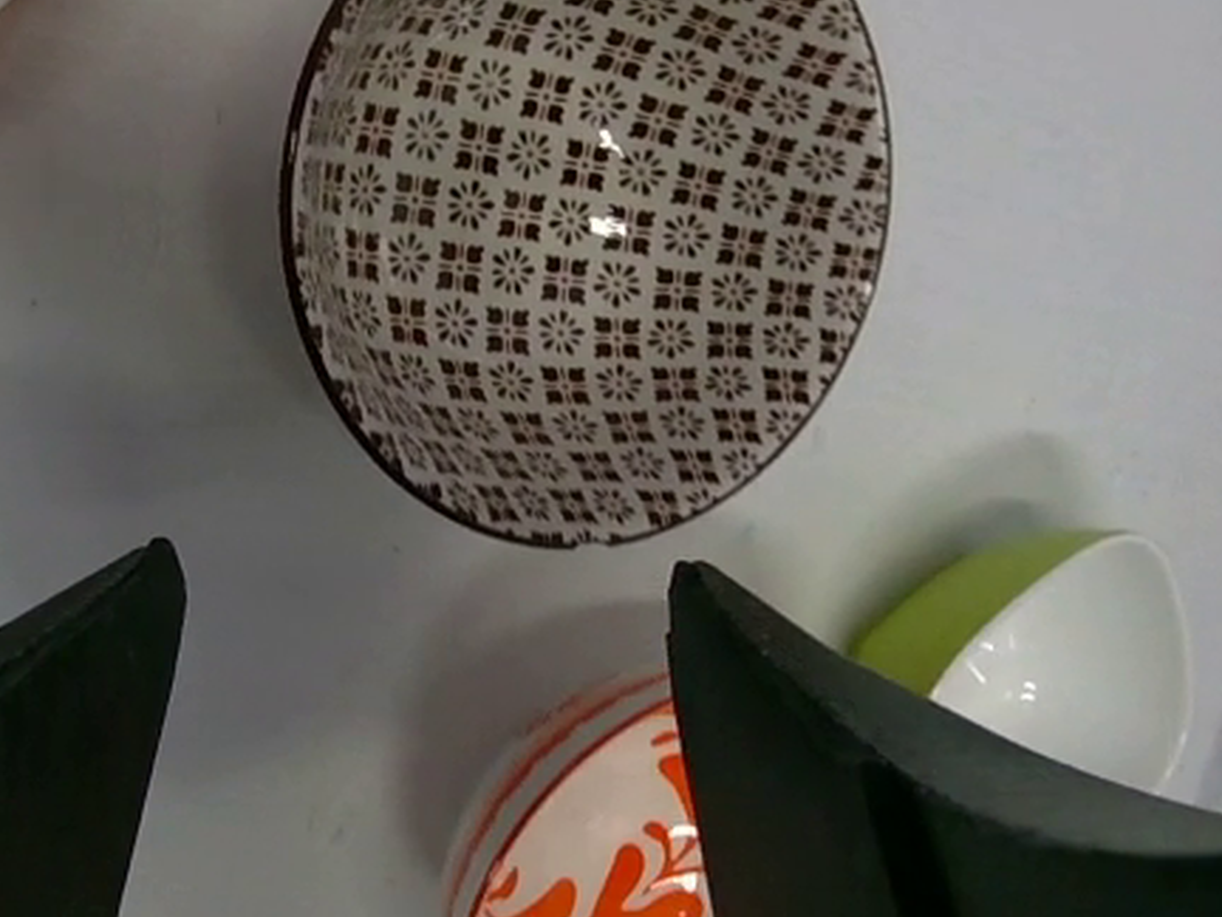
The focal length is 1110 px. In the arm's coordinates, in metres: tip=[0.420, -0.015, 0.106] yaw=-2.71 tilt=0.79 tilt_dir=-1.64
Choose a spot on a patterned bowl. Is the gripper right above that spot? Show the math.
Patterned bowl: at (586, 179)
Where the gripper would land: (249, 451)
Offset right in the picture ≈ 0.065 m
Offset up in the picture ≈ 0.056 m
Picture right, in the arm's axes = (cos(yaw), sin(yaw)) = (cos(-2.71), sin(-2.71)) = (-0.908, -0.418)
Picture up, in the arm's axes = (-sin(yaw), cos(yaw)) = (0.418, -0.908)
Move = offset right × picture right + offset up × picture up = 0.065 × (-0.908, -0.418) + 0.056 × (0.418, -0.908) = (-0.036, -0.078) m
New position = tip + move = (0.420, -0.015) + (-0.036, -0.078) = (0.384, -0.093) m
Distance to move = √((-0.036)² + (-0.078)²) = 0.086 m
Lined up (within 0.02 m)? 0.086 ≥ 0.02, so no
